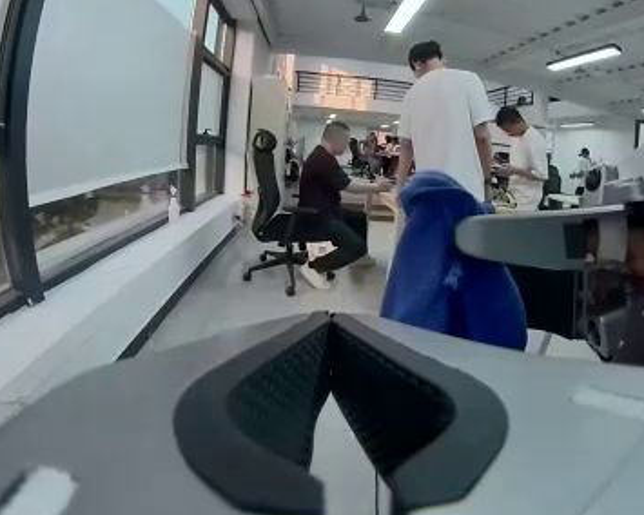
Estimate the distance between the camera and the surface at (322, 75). 3.98 meters
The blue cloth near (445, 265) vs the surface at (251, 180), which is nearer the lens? the blue cloth near (445, 265)
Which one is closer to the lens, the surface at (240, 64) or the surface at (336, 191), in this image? the surface at (336, 191)
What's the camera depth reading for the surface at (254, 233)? 2.03 meters
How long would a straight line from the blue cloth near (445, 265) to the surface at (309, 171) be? 1.82 meters
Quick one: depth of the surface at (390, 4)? 2.26 meters
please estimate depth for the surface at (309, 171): 1.87 meters
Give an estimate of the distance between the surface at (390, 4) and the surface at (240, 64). 2.01 meters
